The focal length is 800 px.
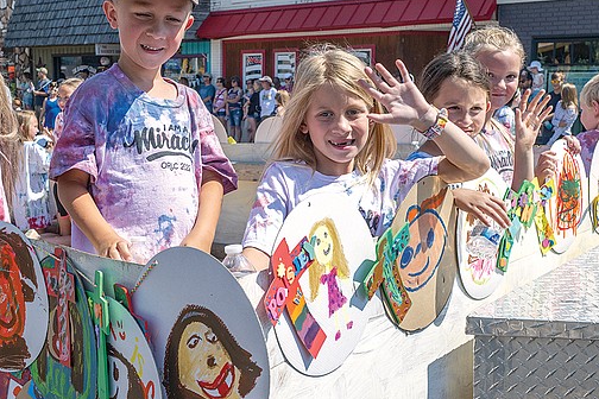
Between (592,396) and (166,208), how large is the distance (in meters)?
1.24

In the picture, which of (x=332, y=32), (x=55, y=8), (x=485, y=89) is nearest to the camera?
(x=485, y=89)

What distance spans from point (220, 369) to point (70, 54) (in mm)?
23831

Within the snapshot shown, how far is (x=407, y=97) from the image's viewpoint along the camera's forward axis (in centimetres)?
211

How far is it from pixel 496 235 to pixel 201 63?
18586mm

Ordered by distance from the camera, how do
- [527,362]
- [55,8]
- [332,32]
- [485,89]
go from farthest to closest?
[55,8], [332,32], [485,89], [527,362]

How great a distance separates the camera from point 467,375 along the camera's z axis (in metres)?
2.28

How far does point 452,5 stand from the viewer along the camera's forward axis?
1509cm

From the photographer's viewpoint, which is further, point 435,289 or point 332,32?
point 332,32

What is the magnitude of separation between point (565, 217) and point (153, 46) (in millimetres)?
1529

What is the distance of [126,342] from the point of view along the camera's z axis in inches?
60.3

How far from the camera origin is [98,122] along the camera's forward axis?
7.37 feet

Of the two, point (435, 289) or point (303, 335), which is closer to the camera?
point (303, 335)

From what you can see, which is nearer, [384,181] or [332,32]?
[384,181]

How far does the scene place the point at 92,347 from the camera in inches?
63.1

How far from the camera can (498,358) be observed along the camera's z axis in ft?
6.38

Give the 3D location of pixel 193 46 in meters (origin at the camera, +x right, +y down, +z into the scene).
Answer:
(-2.74, -3.90, 20.22)

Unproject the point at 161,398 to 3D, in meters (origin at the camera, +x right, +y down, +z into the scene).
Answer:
(-0.26, 0.37, 1.48)

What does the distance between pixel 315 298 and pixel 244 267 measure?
16cm

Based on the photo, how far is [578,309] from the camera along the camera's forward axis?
6.61ft

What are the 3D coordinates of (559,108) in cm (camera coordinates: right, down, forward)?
(376, -132, 1180)

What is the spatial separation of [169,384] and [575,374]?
3.25 feet

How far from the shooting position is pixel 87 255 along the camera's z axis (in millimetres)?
1592
